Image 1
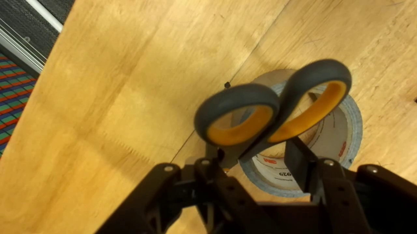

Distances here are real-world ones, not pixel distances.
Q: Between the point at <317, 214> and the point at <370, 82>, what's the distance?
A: 17.8 centimeters
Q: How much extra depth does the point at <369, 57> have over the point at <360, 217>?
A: 13.2 centimeters
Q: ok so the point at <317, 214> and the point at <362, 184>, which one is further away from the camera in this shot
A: the point at <362, 184>
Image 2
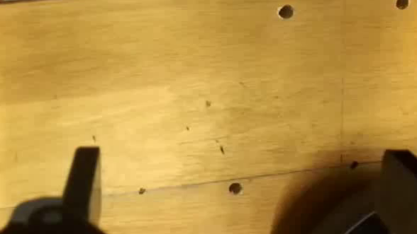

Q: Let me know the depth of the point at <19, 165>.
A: 35.4 centimeters
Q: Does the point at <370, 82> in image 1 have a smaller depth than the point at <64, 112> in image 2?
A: yes
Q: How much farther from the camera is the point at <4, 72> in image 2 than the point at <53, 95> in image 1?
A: 10.9 centimeters
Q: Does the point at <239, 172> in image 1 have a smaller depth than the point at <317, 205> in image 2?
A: yes
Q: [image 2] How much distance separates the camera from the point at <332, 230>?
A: 35.0 centimeters
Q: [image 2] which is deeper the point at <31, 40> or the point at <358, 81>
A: the point at <358, 81>
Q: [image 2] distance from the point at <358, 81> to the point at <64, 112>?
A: 20.8 centimeters
